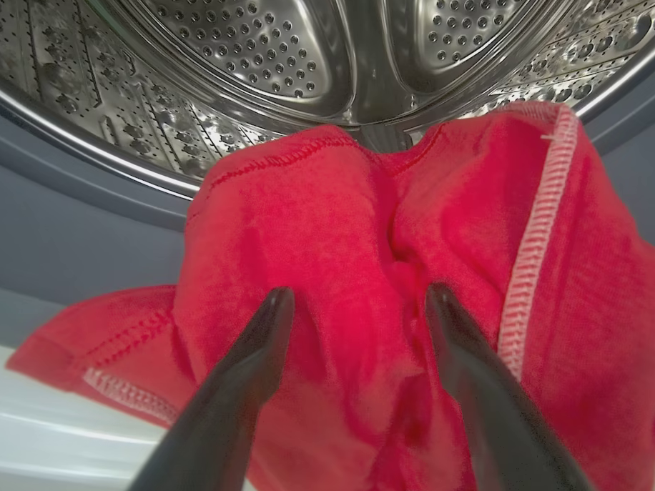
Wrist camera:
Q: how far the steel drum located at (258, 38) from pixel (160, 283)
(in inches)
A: about 13.8 in
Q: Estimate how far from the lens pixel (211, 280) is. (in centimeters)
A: about 12.1 cm
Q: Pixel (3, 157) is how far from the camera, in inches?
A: about 5.9 in
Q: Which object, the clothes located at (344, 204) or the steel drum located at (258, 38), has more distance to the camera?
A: the steel drum
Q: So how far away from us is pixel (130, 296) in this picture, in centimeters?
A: about 12.1 cm
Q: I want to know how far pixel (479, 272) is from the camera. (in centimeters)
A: about 10.1 cm
